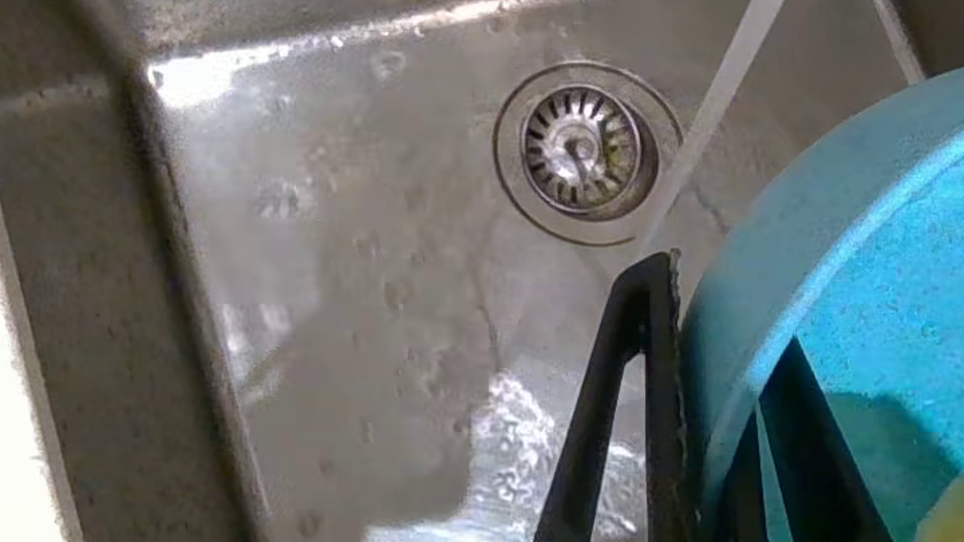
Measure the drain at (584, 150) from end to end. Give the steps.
True size ≈ 9.7 cm
Edges: (502, 112), (652, 183)
Apparent size = √((652 − 502)² + (183 − 112)²) = 166 px
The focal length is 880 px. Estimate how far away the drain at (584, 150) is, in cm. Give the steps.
Depth = focal length × true size / apparent size = 880 × 9.7 / 166 = 51.4 cm
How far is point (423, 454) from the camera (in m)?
0.452
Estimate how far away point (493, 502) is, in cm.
45.5
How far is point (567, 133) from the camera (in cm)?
51.6
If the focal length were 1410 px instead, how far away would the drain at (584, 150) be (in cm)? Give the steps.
Depth = focal length × true size / apparent size = 1410 × 9.7 / 166 = 82.4 cm
